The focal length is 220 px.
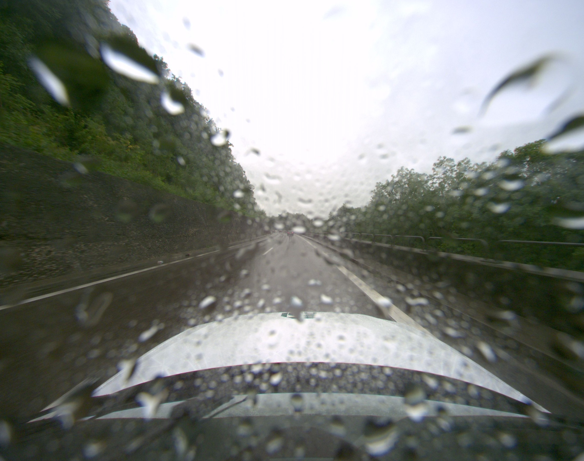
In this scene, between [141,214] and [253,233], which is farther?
[253,233]

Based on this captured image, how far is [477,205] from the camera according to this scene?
16.0 m

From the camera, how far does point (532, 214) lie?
1189cm

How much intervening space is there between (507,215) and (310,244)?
16159mm

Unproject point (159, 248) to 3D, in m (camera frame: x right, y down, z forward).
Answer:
(-7.74, 1.07, 12.37)

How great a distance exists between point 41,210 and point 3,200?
0.87 m

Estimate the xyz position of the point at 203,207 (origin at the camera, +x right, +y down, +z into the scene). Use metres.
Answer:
(-8.62, -2.00, 20.29)

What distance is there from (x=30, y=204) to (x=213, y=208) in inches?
642

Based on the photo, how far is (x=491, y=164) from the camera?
16534 mm

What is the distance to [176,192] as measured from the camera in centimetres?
1709

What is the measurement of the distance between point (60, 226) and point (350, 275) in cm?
994

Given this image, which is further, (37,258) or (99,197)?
(99,197)

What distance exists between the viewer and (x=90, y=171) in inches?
366

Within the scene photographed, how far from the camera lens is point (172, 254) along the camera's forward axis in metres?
13.3

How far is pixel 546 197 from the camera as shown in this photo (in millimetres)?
13211

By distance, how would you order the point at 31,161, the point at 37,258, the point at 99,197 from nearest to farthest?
the point at 37,258, the point at 31,161, the point at 99,197

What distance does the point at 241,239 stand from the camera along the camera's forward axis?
31100mm

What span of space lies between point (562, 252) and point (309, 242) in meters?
19.6

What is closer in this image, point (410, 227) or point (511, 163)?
point (511, 163)

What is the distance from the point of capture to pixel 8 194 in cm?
632

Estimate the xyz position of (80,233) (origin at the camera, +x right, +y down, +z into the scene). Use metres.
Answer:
(-7.93, 0.18, 8.05)

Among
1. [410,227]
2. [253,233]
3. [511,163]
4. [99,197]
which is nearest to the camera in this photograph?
[99,197]

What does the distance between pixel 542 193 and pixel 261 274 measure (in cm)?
1610
